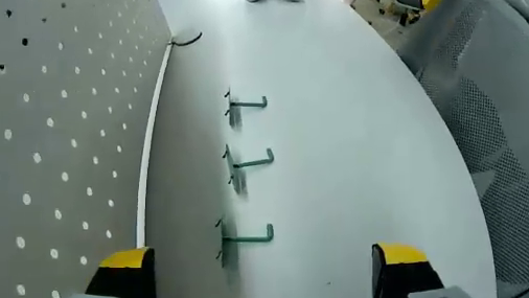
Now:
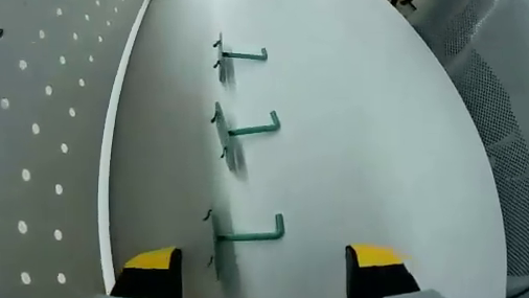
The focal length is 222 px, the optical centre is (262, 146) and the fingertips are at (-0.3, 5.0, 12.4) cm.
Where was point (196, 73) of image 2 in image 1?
[211, 120]
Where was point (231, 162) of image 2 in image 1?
[236, 186]
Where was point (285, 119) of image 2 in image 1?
[280, 154]
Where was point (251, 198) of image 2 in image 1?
[251, 212]
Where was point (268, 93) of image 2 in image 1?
[268, 134]
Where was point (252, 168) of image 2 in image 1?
[252, 191]
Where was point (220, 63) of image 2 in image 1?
[229, 111]
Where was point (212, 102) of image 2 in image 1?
[223, 144]
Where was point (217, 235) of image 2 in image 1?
[224, 237]
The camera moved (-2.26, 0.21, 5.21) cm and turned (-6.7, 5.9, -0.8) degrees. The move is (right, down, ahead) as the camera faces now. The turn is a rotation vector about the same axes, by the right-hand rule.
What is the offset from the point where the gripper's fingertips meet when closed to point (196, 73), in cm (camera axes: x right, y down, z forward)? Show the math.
Match in image 1: (211, 120)
Lens distortion: too large to triangulate
Depth by eye ≈ 17.5 cm
Right of the camera ≈ -5.6 cm
Down from the camera ≈ -6.2 cm
From the fingertips = (right, down, depth) − fingertips = (-5.6, -6.2, 17.5) − (-0.3, 5.0, 12.4) = (-5.3, -11.2, 5.1) cm
Is that point where the fingertips would close? no
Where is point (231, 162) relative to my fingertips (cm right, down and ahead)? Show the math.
Match in image 1: (236, 186)
Lens distortion: small
Corrected for the turn = (236, 186) rotated by (6.7, -5.9, 0.8) degrees = (213, 160)
Parallax in x = 213 − 231 = -18 px
Pixels from centre = 213 − 262 = -49 px
Depth = (focal length × move right − pixels from centre × move ahead) ÷ parallax = (222 × (-2.26) − (-49) × 5.21) ÷ (-18) = (-501.72 − (-255.29)) ÷ (-18) = -246.43 ÷ (-18) = 13.7 cm
Right of the camera = (x − centre x) × depth ÷ focal length = (231 − 262) × 13.7 ÷ 222 = -1.9 cm
Down from the camera = (y − centre y) × depth ÷ focal length = (162 − 146) × 13.7 ÷ 222 = 1.0 cm
From the fingertips = (right, down, depth) − fingertips = (-1.9, 1.0, 13.7) − (-0.3, 5.0, 12.4) = (-1.6, -4.0, 1.3) cm
Is that point where the fingertips would close? no
